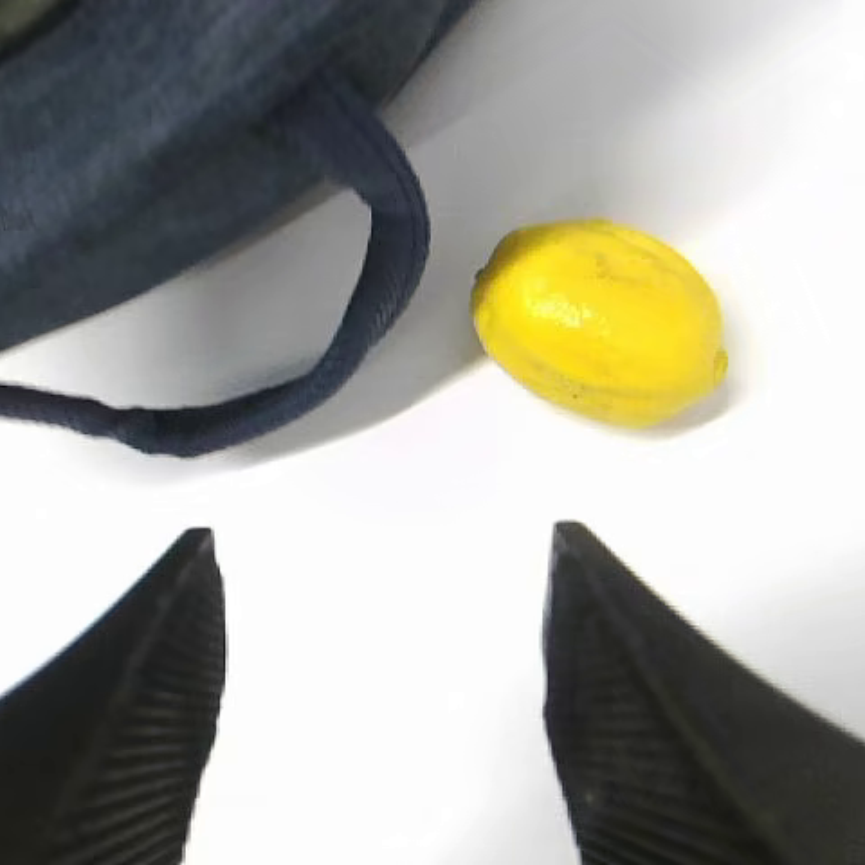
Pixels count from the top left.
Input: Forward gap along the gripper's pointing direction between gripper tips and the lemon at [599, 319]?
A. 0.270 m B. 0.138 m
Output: B
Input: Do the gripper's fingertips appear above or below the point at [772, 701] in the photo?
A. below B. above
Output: B
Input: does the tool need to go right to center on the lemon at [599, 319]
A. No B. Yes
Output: B
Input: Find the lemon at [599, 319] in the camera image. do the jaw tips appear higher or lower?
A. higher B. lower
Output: B
